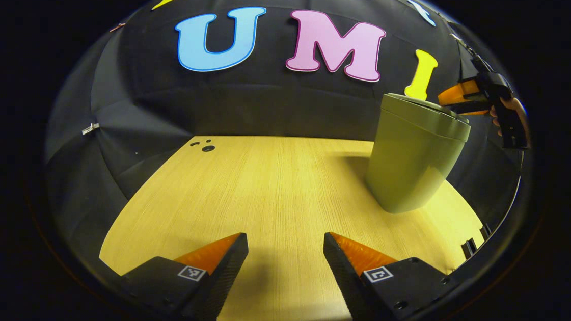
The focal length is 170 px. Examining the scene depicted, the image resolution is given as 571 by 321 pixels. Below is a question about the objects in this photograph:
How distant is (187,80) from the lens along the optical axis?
46.1 centimetres

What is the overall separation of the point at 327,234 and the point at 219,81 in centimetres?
60.5

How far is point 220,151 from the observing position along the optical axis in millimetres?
590

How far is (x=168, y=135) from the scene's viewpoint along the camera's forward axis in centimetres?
60.4

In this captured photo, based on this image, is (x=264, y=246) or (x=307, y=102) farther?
(x=307, y=102)

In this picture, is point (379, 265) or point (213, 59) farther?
point (213, 59)

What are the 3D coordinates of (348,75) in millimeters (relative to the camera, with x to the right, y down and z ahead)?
(224, -349, 481)

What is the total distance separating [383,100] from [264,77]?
0.395m

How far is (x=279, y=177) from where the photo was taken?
475 mm

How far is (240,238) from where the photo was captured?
0.445 ft

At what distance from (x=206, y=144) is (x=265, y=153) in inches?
10.67

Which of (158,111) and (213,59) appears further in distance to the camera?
(158,111)

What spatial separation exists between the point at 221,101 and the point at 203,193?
39.5 centimetres

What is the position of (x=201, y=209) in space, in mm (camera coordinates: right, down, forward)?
(-201, 131, 339)

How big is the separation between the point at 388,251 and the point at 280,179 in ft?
1.182

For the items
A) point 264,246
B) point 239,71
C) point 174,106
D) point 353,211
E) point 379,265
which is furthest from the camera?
point 174,106

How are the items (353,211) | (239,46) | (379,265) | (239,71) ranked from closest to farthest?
(379,265), (353,211), (239,46), (239,71)

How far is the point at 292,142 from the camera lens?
678 mm

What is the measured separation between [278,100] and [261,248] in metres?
0.535

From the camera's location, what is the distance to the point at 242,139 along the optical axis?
685 mm

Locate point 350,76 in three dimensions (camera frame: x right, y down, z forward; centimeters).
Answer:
(23.5, -34.6, 48.4)

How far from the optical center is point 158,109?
1.683ft

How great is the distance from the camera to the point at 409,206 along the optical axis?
1.062ft
